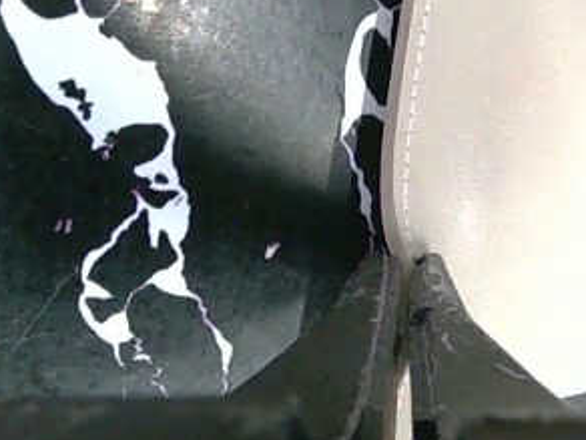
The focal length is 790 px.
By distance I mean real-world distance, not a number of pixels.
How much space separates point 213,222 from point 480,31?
2.29 inches

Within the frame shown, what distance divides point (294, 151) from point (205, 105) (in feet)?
0.059

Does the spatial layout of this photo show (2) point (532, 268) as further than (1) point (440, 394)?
Yes

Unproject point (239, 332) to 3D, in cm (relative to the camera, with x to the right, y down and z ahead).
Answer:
(-0.9, 2.0, 14.8)

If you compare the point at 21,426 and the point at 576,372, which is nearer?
the point at 21,426

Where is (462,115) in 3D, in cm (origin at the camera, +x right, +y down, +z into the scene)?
(3.1, -1.9, 14.1)

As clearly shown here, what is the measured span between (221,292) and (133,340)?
0.055 ft

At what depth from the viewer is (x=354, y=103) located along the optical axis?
139mm

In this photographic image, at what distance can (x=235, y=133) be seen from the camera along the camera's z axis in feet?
0.437

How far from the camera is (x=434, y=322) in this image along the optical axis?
4.09 inches

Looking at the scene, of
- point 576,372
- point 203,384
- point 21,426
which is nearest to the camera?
point 21,426

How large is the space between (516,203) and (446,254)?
18mm

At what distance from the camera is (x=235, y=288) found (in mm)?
145

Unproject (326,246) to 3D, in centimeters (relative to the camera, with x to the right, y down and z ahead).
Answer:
(0.6, 0.5, 14.8)

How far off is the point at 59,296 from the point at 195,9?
51mm

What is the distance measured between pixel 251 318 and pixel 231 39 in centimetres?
5.2

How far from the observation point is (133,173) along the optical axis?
0.426 ft

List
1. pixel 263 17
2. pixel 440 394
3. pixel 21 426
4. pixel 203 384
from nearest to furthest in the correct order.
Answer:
pixel 21 426 < pixel 440 394 < pixel 263 17 < pixel 203 384

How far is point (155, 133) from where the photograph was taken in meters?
0.128

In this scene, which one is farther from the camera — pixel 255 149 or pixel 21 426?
pixel 255 149

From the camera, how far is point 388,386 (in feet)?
0.277

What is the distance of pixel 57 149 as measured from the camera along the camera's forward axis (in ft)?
0.407

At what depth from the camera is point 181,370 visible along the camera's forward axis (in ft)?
0.483
